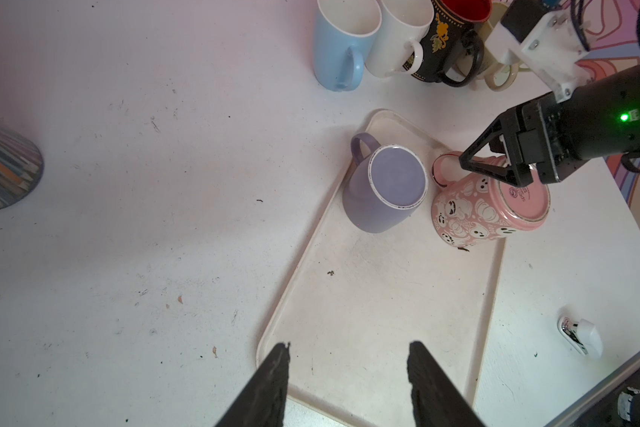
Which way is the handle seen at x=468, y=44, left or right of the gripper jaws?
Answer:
Right.
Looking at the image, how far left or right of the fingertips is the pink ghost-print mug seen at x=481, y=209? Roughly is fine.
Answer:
159 millimeters right.
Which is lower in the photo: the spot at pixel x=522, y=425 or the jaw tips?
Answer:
The spot at pixel x=522, y=425.
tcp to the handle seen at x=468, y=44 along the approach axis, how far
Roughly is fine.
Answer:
372 millimeters.
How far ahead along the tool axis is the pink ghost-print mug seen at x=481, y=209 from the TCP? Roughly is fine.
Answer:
206 millimeters.
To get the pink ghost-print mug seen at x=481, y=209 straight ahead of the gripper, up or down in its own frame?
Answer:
Down.
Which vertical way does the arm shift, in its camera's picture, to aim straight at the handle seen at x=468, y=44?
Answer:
Up.
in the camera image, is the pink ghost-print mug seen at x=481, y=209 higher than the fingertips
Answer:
Yes.
